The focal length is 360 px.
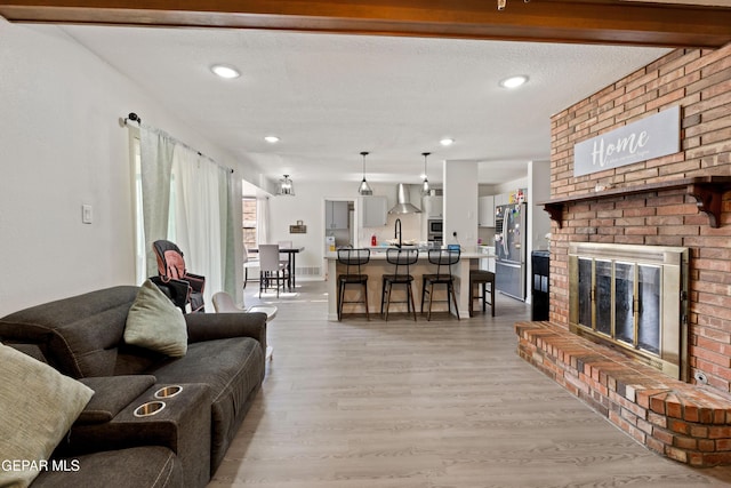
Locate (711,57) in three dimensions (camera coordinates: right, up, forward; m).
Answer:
(2.07, 1.11, 2.13)

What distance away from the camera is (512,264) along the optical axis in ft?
20.9

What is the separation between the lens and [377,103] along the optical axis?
3242mm

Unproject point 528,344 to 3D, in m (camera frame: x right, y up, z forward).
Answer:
(1.48, -0.91, 3.23)

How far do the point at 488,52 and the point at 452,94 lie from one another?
2.28 feet

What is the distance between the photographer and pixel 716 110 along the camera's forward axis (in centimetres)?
210

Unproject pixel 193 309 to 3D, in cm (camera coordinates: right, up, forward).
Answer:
(-150, -57, 310)

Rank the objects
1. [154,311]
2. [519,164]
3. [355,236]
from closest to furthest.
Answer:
1. [154,311]
2. [519,164]
3. [355,236]

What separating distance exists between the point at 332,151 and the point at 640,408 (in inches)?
172

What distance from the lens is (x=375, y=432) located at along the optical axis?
213cm

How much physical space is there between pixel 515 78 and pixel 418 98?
31.4 inches

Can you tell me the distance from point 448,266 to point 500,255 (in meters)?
2.06

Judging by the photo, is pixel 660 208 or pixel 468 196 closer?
pixel 660 208

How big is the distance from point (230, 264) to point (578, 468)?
15.1ft

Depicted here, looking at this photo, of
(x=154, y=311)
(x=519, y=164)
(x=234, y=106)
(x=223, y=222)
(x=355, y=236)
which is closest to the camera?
(x=154, y=311)

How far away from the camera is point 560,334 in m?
3.16

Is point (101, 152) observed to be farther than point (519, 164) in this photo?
No

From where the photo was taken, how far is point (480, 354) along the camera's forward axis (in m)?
3.46

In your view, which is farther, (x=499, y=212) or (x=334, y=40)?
(x=499, y=212)

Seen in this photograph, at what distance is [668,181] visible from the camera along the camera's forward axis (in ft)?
6.95

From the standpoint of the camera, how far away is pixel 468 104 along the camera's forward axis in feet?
10.8

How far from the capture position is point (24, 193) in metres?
1.83

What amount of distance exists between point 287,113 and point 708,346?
12.1 feet
